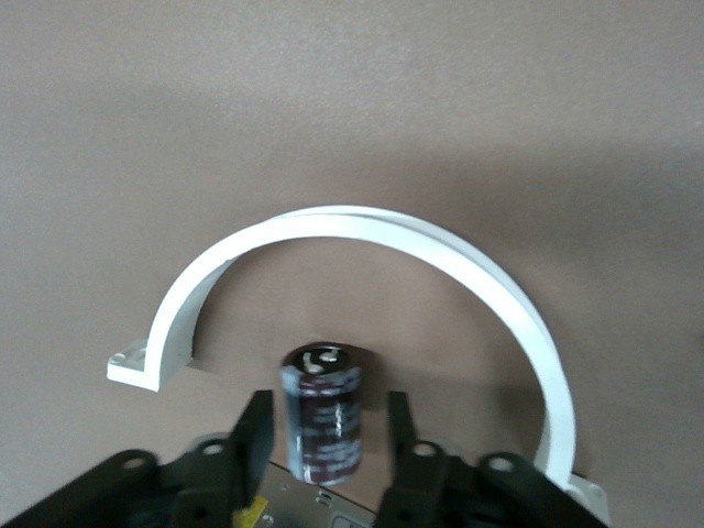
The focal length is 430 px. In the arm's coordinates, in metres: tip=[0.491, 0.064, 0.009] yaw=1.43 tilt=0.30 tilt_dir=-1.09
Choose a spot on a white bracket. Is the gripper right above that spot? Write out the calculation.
White bracket: at (363, 226)
Where the gripper would land: (328, 429)
Offset right in the picture ≈ 0.017 m
Offset up in the picture ≈ 0.082 m
Picture right, in the arm's axes = (cos(yaw), sin(yaw)) = (cos(1.43), sin(1.43)) = (0.140, 0.990)
Picture up, in the arm's axes = (-sin(yaw), cos(yaw)) = (-0.990, 0.140)
Move = offset right * picture right + offset up * picture up = 0.017 * (0.140, 0.990) + 0.082 * (-0.990, 0.140) = (-0.079, 0.028) m
Goal = tip + move = (0.491, 0.064) + (-0.079, 0.028) = (0.412, 0.092) m
Distance to move = sqrt((-0.079)^2 + 0.028^2) = 0.084 m
Lined up (within 0.02 m)? 0.084 >= 0.02, so no
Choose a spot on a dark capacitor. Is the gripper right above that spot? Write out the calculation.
Dark capacitor: at (320, 429)
Where the gripper would land: (328, 429)
Offset right in the picture ≈ 0.002 m
Offset up in the picture ≈ 0.010 m
Picture right, in the arm's axes = (cos(yaw), sin(yaw)) = (cos(1.43), sin(1.43)) = (0.140, 0.990)
Picture up, in the arm's axes = (-sin(yaw), cos(yaw)) = (-0.990, 0.140)
Move = offset right * picture right + offset up * picture up = 0.002 * (0.140, 0.990) + 0.010 * (-0.990, 0.140) = (-0.010, 0.003) m
Goal = tip + move = (0.491, 0.064) + (-0.010, 0.003) = (0.481, 0.067) m
Distance to move = sqrt((-0.010)^2 + 0.003^2) = 0.010 m
Lined up (within 0.02 m)? 0.010 < 0.02, so yes
